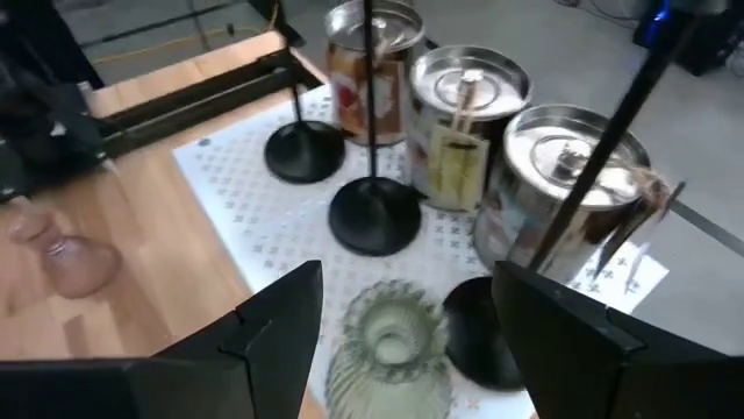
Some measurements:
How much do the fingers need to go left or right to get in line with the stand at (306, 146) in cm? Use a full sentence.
The off-center distance of the stand at (306, 146) from the gripper centerline is 6.9 centimetres left.
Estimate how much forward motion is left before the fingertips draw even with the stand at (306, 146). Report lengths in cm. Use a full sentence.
Ignoring sideways offset, the stand at (306, 146) is ahead of the fingertips along the tool axis by 20.3 centimetres.
